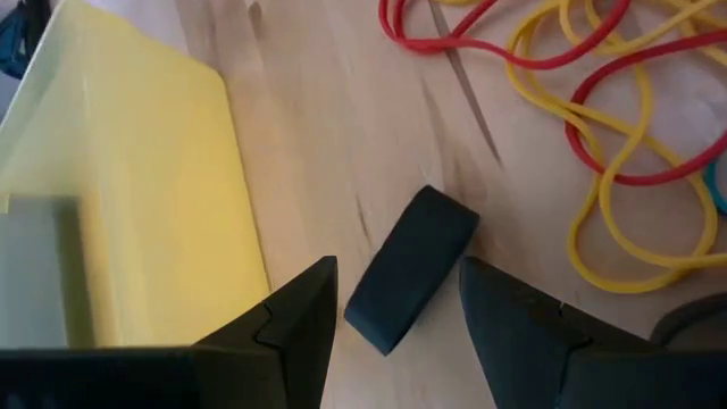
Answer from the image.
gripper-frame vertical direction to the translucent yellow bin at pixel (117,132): up
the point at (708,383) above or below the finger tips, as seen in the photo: below
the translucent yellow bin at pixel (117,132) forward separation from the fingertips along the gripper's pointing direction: 4.3 cm
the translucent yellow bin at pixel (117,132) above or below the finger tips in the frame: above
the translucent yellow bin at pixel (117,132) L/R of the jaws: left
